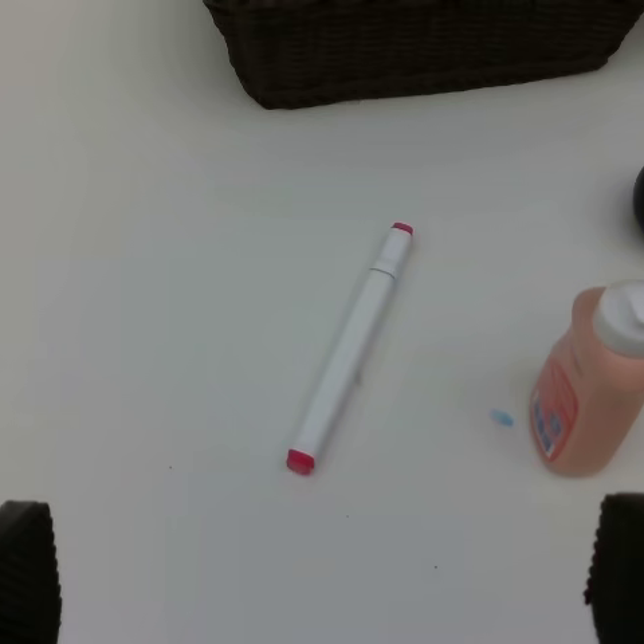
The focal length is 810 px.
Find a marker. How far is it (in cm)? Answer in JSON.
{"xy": [352, 349], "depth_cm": 39.4}
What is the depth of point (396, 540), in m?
0.35
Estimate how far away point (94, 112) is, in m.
0.50
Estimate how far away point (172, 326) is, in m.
0.41
